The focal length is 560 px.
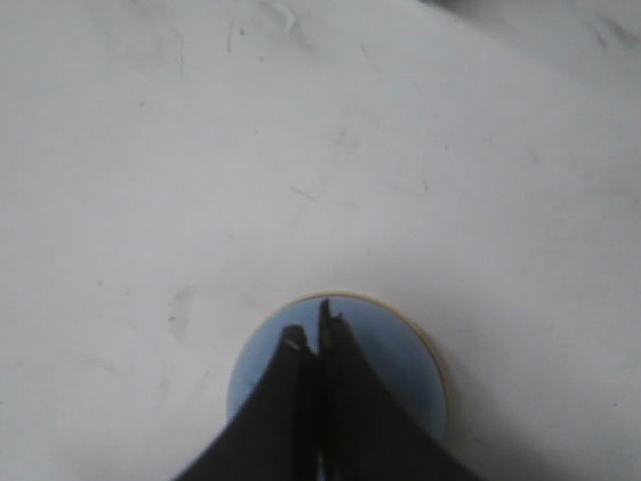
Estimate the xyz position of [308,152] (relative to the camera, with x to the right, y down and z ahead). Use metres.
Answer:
(-0.004, -0.030, 0.187)

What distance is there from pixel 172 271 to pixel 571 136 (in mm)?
136

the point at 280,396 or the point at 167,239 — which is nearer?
the point at 280,396

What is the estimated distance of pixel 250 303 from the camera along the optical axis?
18.0 cm

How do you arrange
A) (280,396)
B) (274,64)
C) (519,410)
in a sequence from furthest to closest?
(274,64), (519,410), (280,396)

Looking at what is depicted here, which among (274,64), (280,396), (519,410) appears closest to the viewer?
(280,396)

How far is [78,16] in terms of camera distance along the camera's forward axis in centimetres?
19.9

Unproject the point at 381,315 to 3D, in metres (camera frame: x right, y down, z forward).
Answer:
(0.016, 0.019, 0.148)

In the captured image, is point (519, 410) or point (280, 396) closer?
point (280, 396)

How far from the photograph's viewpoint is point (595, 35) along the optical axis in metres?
0.187

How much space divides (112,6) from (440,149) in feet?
0.420

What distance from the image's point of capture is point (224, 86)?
0.192m

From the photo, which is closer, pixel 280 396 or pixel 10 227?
pixel 280 396

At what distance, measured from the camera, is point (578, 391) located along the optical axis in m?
0.171

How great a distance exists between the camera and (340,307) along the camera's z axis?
14.7 centimetres

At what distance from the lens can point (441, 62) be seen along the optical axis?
0.189 m

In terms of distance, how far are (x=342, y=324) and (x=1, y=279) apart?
13.2 cm

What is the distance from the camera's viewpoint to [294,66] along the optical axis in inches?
7.54

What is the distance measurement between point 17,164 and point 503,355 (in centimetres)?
17.1

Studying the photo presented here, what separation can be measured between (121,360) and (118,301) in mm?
19

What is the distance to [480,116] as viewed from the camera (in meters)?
0.185

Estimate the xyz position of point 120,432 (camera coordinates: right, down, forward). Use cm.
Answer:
(-6.2, 5.9, 17.6)

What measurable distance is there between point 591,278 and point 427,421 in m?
0.073
